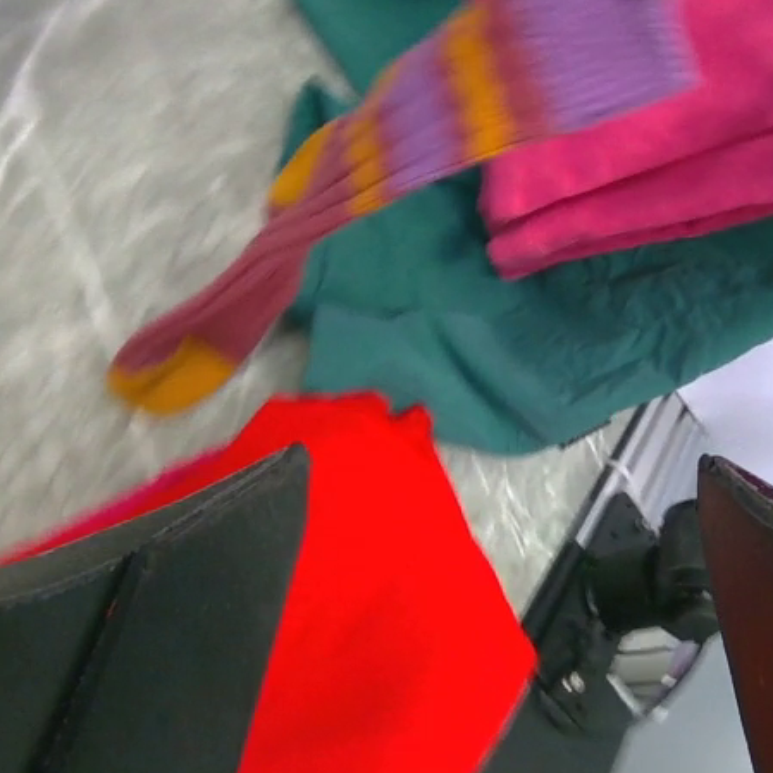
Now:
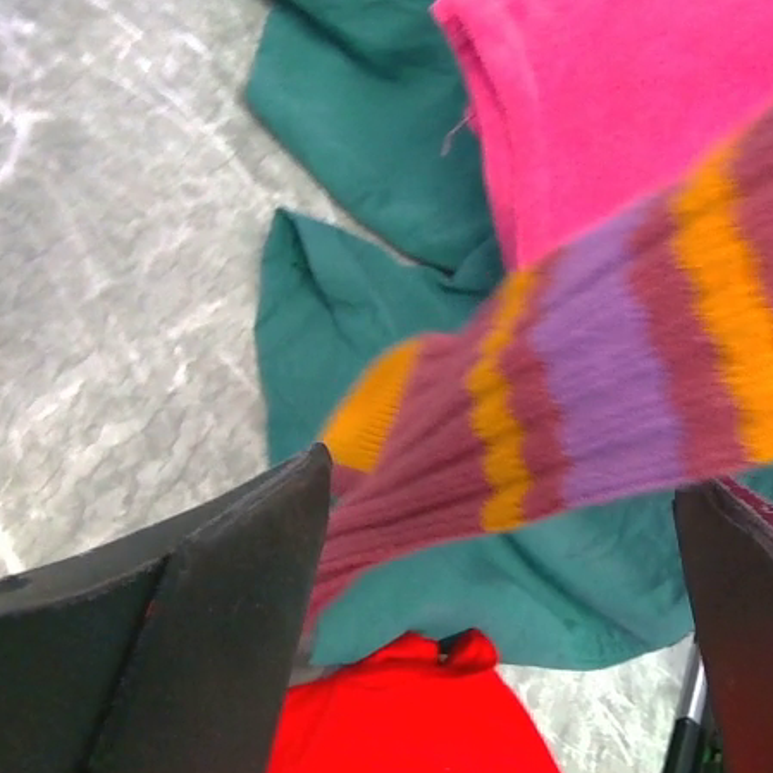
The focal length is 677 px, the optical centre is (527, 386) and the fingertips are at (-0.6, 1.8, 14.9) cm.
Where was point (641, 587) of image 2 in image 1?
[547, 397]
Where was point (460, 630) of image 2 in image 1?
[408, 404]
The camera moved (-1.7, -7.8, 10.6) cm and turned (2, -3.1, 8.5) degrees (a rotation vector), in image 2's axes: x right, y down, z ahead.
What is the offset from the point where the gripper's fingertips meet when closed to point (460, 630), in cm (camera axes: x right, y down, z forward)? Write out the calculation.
In image 1: (408, 404)
Lens distortion: small
With the camera's turn undone = (408, 404) rotated by (-2, 3.1, -8.5) degrees = (451, 442)
Shift in y = 442 − 630 = -188 px
Pixels from centre = 442 − 386 = 56 px
Depth = (focal length × move down − pixels from centre × move ahead) ÷ shift = (677 × (-7.8) − 56 × 10.6) ÷ (-188) = (-5280.6 − 593.6) ÷ (-188) = -5874.2 ÷ (-188) = 31.2 cm
Right of the camera = (x − centre x) × depth ÷ focal length = (460 − 527) × 31.2 ÷ 677 = -3.1 cm
Down from the camera = (y − centre y) × depth ÷ focal length = (630 − 386) × 31.2 ÷ 677 = 11.2 cm
Offset = (right, down, depth) − fingertips = (-3.1, 11.2, 31.2) − (-0.6, 1.8, 14.9) = (-2.5, 9.4, 16.3) cm
Between the fingers? no
